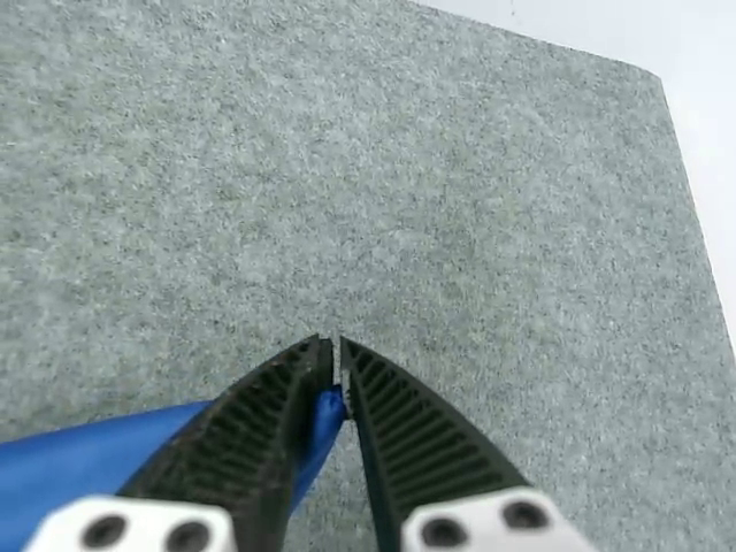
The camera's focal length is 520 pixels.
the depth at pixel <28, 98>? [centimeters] Depth: 19.7 centimeters.
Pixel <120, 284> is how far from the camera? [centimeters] Around 19.3 centimeters.
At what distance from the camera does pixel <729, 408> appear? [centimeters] It's about 29.5 centimeters away.
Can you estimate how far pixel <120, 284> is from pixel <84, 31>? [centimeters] My estimate is 10.6 centimeters.
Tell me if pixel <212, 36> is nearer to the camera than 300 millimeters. Yep
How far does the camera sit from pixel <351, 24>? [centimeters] Maybe 26.5 centimeters.
